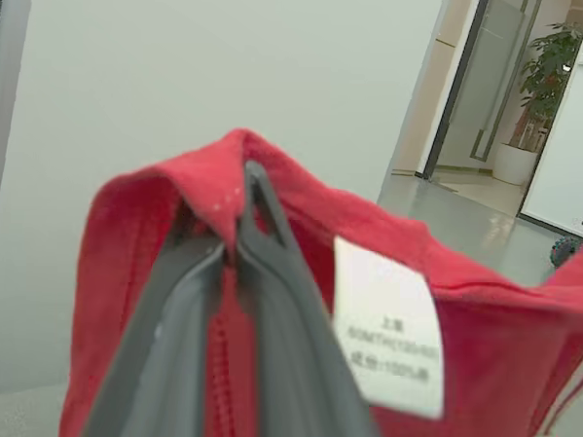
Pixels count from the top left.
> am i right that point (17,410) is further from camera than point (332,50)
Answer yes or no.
No
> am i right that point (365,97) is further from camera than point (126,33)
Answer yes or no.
Yes
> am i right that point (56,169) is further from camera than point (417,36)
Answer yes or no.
No
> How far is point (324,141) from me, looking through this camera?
Approx. 43.8 inches
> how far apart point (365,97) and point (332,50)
Approx. 7.1 inches
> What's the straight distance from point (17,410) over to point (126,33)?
Approx. 21.2 inches
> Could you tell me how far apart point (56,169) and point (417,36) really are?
Approx. 35.9 inches
